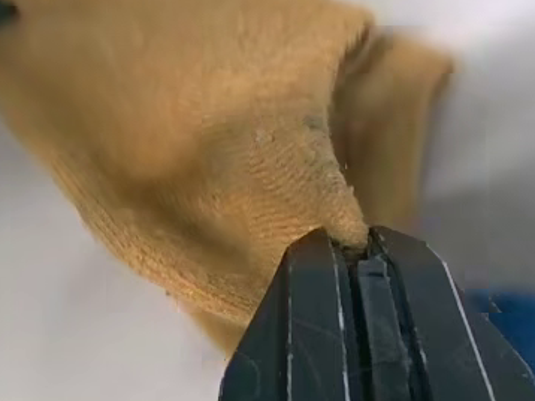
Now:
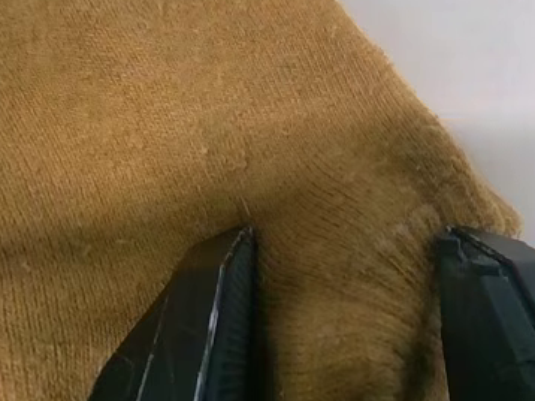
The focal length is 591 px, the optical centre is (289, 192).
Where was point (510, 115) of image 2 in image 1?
out of view
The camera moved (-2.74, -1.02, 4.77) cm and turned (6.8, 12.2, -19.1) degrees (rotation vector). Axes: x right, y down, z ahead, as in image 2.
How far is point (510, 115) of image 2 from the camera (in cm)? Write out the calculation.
Same point in image 1: out of view, so can't triangulate
Estimated depth ≈ 13.0 cm
